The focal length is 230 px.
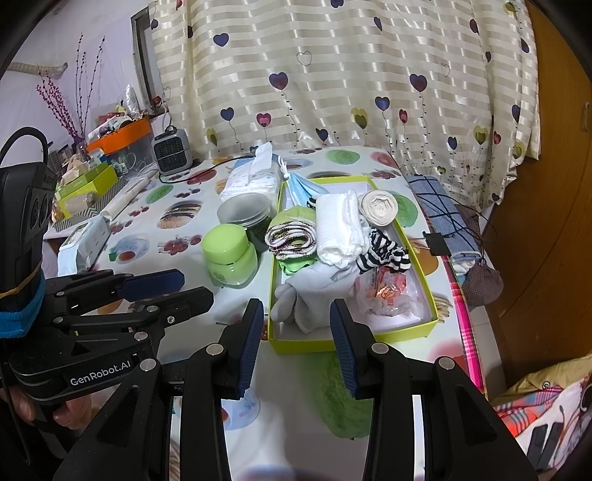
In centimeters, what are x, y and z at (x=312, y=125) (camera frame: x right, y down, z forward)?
(6.0, -40.2, 66.7)

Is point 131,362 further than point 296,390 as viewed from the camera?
No

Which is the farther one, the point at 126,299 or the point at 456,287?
the point at 456,287

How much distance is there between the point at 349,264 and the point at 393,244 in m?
0.09

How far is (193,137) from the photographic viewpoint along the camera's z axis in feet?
2.19

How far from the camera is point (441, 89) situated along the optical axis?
48.3 cm

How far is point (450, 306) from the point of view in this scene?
0.20 m

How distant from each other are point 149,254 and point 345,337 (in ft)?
1.17

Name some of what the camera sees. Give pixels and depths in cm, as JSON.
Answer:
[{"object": "shallow lime-green cardboard box", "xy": [388, 336], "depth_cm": 16.6}, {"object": "grey knitted glove", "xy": [303, 296], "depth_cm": 18.4}, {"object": "cream fabric roll", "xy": [378, 208], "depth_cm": 24.8}, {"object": "rolled white waffle-weave towel", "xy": [337, 233], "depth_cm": 19.4}, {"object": "black-and-white striped sock", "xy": [385, 255], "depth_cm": 21.2}, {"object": "blue face mask", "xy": [303, 187], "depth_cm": 33.3}]

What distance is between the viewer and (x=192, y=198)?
0.45 metres

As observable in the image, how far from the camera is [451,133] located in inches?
22.49

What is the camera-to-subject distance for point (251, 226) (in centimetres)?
26.4

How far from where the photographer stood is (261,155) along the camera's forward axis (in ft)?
1.17

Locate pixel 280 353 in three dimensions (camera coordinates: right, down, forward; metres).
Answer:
(-0.013, 0.095, 0.191)

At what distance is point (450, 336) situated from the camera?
6.99 inches

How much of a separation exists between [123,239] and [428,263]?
54.0 cm

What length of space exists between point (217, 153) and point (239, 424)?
2.614 ft

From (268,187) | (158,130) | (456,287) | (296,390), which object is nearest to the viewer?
(296,390)
